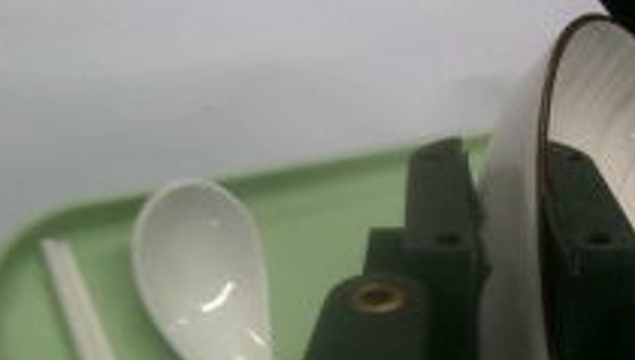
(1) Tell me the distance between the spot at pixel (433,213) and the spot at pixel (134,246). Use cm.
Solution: 13.7
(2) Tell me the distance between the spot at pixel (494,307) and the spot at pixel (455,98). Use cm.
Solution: 30.2
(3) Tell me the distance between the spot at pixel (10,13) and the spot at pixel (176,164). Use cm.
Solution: 7.9
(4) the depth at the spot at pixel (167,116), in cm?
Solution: 26.3
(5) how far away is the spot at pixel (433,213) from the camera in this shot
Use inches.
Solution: 3.4
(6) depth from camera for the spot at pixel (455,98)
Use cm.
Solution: 37.4
